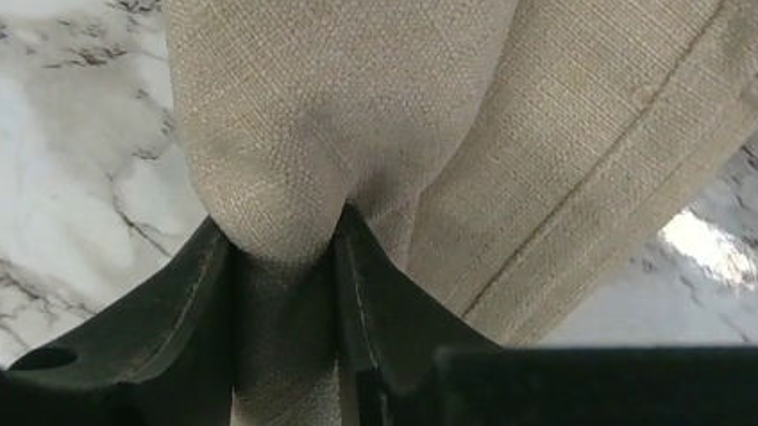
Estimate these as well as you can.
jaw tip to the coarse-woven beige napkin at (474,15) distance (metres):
0.062
